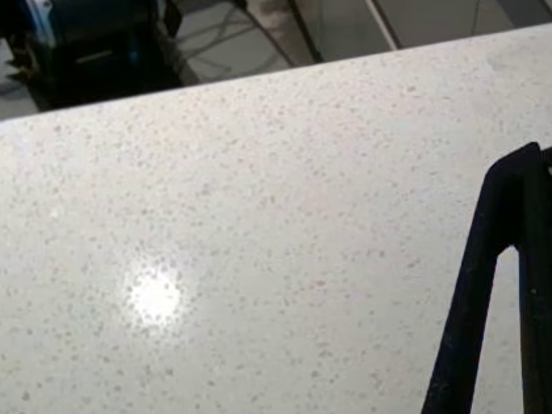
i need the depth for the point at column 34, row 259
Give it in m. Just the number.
0.526
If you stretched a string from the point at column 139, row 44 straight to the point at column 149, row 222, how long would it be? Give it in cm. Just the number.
86.6
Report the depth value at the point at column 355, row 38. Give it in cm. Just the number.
142.3
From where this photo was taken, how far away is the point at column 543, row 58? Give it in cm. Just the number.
62.0
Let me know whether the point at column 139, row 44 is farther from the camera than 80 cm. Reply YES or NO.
YES.
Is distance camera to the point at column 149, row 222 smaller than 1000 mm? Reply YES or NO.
YES.
